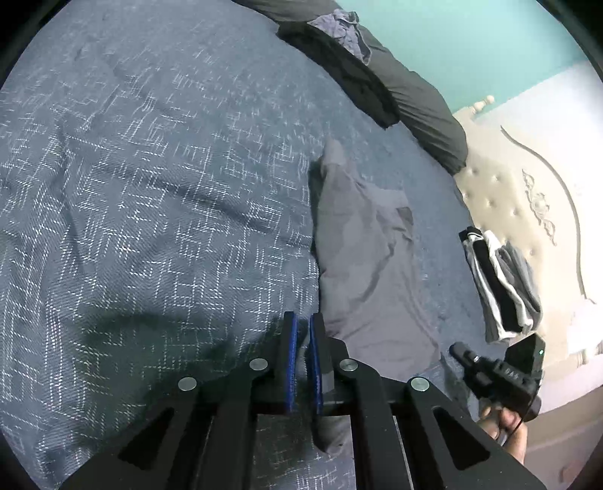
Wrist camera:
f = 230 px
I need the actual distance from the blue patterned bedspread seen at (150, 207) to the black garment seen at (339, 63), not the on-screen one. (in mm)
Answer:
576 millimetres
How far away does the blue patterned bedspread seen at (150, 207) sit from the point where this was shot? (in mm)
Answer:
94 millimetres
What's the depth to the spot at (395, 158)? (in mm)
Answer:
436 millimetres
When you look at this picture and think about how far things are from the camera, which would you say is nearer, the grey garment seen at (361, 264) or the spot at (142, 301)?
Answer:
the spot at (142, 301)
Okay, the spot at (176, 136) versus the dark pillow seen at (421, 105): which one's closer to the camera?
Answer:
the spot at (176, 136)
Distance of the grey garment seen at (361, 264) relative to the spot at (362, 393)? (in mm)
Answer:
133 millimetres
